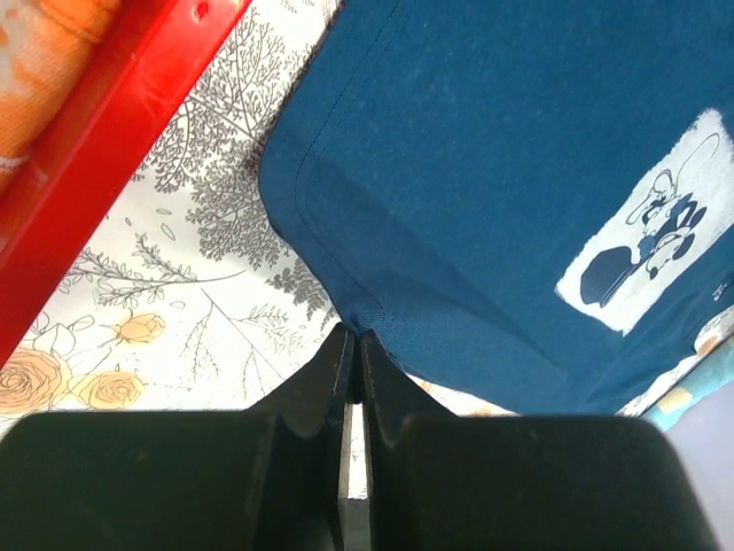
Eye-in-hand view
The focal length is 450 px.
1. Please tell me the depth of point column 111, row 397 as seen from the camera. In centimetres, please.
22.4 centimetres or so.
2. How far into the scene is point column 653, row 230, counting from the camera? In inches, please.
Roughly 15.1 inches.
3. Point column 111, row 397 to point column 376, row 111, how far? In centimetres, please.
Somewhere around 19.1 centimetres.
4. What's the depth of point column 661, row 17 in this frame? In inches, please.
It's 10.0 inches away.
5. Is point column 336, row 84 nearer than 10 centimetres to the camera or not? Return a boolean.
false
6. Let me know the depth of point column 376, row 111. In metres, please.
Close to 0.208 metres.
